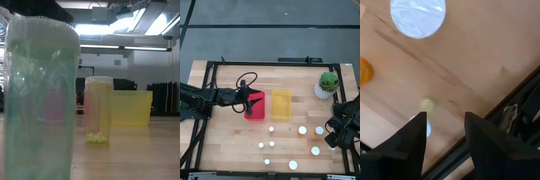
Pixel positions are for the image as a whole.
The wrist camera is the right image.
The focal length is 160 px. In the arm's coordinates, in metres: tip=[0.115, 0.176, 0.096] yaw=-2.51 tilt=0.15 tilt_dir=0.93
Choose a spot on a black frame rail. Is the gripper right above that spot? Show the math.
Black frame rail: at (533, 104)
Going straight down, the gripper lands at: (452, 72)
Offset right in the picture ≈ 0.088 m
Offset up in the picture ≈ -0.021 m
Picture right, in the arm's axes = (cos(yaw), sin(yaw)) = (cos(-2.51), sin(-2.51)) = (-0.807, -0.590)
Picture up, in the arm's axes = (-sin(yaw), cos(yaw)) = (0.590, -0.807)
Move = offset right × picture right + offset up × picture up = 0.088 × (-0.807, -0.590) + (-0.021) × (0.590, -0.807) = (-0.083, -0.035) m
Goal = tip + move = (0.115, 0.176) + (-0.083, -0.035) = (0.032, 0.141) m
Length of the move = √((-0.083)² + (-0.035)²) = 0.090 m
Lined up (within 0.02 m)? 0.090 ≥ 0.02, so no
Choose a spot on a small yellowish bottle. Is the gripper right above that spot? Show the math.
Small yellowish bottle: at (426, 104)
Going straight down, the gripper lands at: (452, 72)
Offset right in the picture ≈ -0.033 m
Offset up in the picture ≈ -0.047 m
Picture right, in the arm's axes = (cos(yaw), sin(yaw)) = (cos(-2.51), sin(-2.51)) = (-0.807, -0.590)
Picture up, in the arm's axes = (-sin(yaw), cos(yaw)) = (0.590, -0.807)
Move = offset right × picture right + offset up × picture up = -0.033 × (-0.807, -0.590) + (-0.047) × (0.590, -0.807) = (-0.001, 0.057) m
Goal = tip + move = (0.115, 0.176) + (-0.001, 0.057) = (0.114, 0.233) m
Length of the move = √((-0.001)² + 0.057²) = 0.057 m
Lined up (within 0.02 m)? 0.057 ≥ 0.02, so no
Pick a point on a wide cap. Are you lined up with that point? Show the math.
Wide cap: at (418, 18)
Going straight down, the gripper lands at: (452, 72)
Offset right in the picture ≈ -0.028 m
Offset up in the picture ≈ 0.062 m
Picture right, in the arm's axes = (cos(yaw), sin(yaw)) = (cos(-2.51), sin(-2.51)) = (-0.807, -0.590)
Picture up, in the arm's axes = (-sin(yaw), cos(yaw)) = (0.590, -0.807)
Move = offset right × picture right + offset up × picture up = -0.028 × (-0.807, -0.590) + 0.062 × (0.590, -0.807) = (0.059, -0.034) m
Goal = tip + move = (0.115, 0.176) + (0.059, -0.034) = (0.174, 0.142) m
Length of the move = √(0.059² + (-0.034)²) = 0.068 m
Lined up (within 0.02 m)? 0.068 ≥ 0.02, so no
